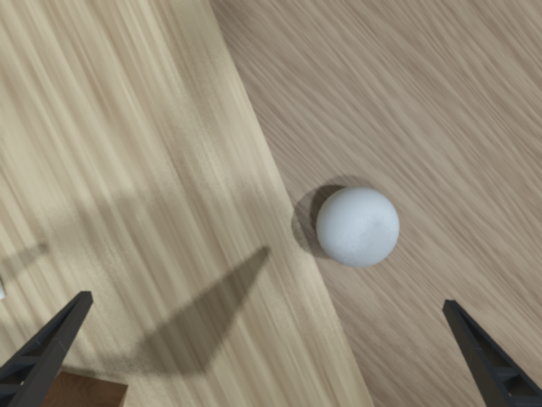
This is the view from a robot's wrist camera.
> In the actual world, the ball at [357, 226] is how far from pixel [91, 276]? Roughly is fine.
Approx. 148 millimetres
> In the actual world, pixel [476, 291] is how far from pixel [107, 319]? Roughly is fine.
Approx. 219 millimetres
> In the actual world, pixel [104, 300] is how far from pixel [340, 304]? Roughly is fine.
Approx. 135 millimetres
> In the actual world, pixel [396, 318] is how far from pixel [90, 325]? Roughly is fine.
Approx. 179 millimetres
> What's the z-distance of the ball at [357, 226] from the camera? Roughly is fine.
Approx. 195 millimetres
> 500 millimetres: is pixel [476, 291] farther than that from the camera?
No
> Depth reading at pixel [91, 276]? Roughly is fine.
Approx. 228 millimetres
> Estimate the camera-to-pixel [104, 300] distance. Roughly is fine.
Approx. 230 millimetres
